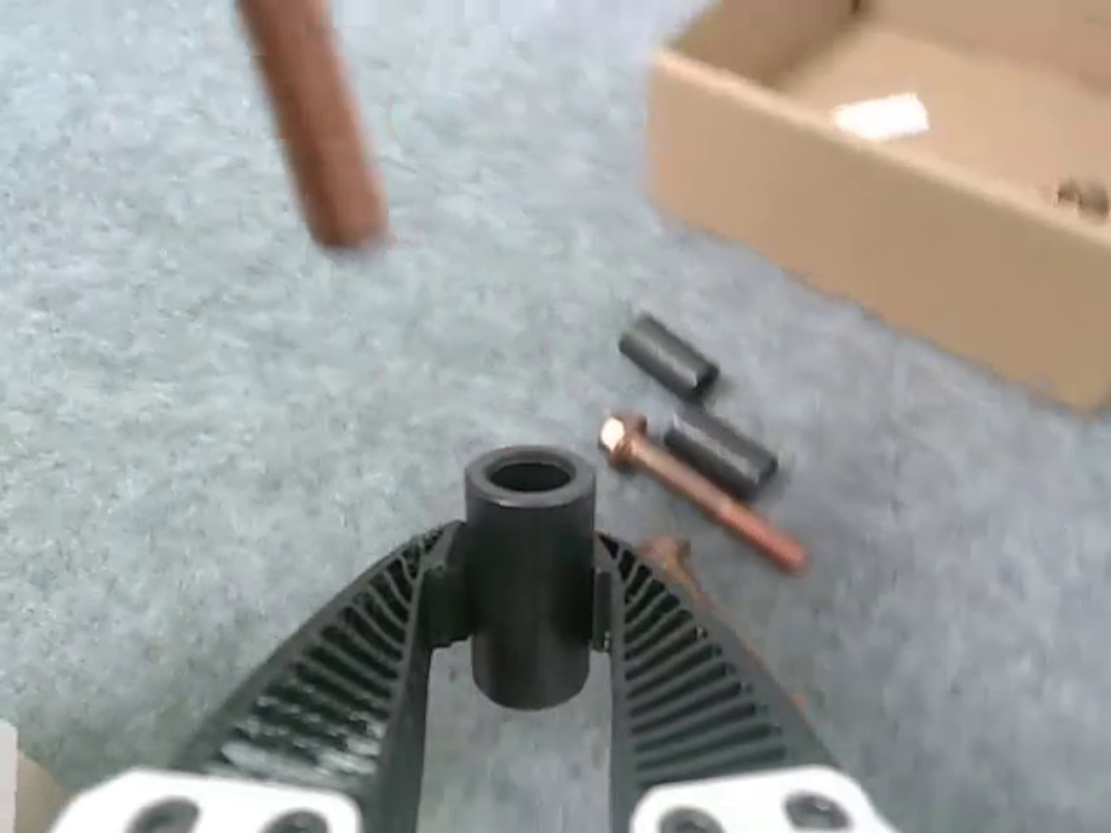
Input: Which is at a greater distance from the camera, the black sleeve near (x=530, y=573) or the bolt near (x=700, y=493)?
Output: That would be the bolt.
